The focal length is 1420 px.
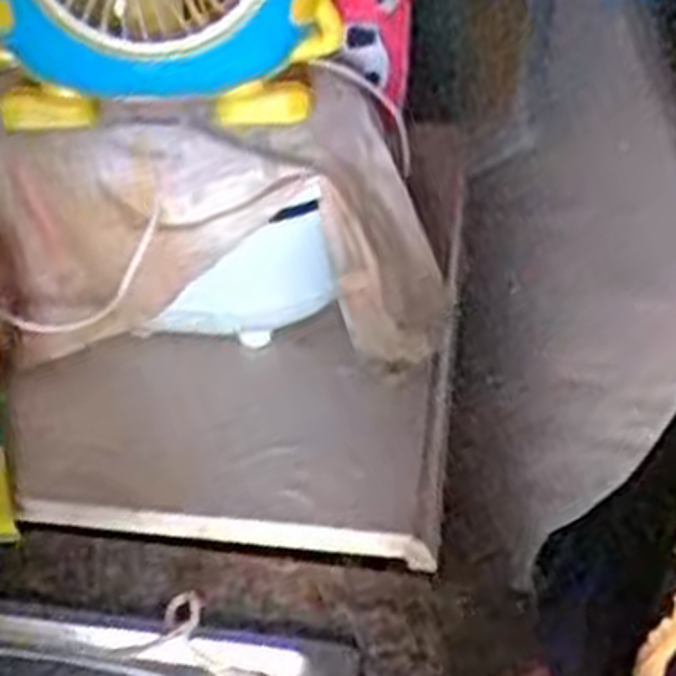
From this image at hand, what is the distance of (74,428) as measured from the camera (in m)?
1.034

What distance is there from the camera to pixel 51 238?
1.048 m

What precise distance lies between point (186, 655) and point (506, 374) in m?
1.742

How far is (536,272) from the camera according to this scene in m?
2.765

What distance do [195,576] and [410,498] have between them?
0.157 meters

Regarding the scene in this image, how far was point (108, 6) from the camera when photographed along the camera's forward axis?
1.037 m

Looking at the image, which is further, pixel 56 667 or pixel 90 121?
pixel 90 121

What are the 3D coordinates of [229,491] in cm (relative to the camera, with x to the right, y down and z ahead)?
(-7.6, 10.7, 98.1)

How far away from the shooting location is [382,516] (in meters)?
0.957

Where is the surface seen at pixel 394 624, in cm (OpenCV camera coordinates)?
(3.6, 18.2, 89.7)

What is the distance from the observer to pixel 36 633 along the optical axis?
872 millimetres

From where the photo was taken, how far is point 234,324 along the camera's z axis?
1.093 metres

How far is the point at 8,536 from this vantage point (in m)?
0.930

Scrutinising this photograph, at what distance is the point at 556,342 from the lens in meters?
2.620

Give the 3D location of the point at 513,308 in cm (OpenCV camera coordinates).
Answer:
(31.9, -5.2, 267.0)

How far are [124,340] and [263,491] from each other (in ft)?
0.618

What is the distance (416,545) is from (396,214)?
0.929 feet

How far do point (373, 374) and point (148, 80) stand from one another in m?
0.277

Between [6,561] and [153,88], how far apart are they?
366mm
